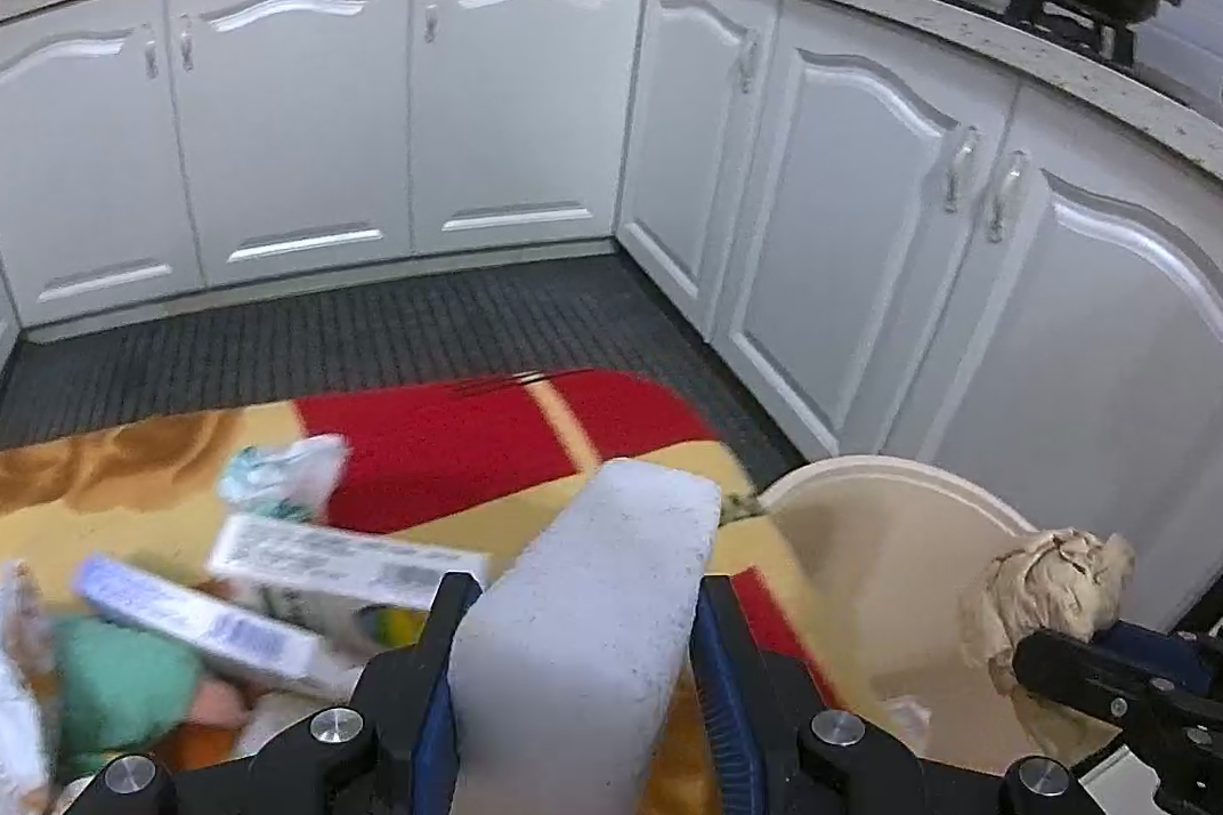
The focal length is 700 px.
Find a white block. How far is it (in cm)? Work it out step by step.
Pixel: (566, 663)
Endpoints: (453, 643), (665, 711)
Apparent size = sqrt((665 - 453)**2 + (711 - 643)**2) = 223 px
Actual size ~ 3.0 cm
Distance = focal length * actual size / apparent size = 700 * 3.0 / 223 = 9.4 cm
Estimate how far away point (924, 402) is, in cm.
80.3
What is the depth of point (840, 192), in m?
0.872
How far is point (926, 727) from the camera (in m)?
0.523
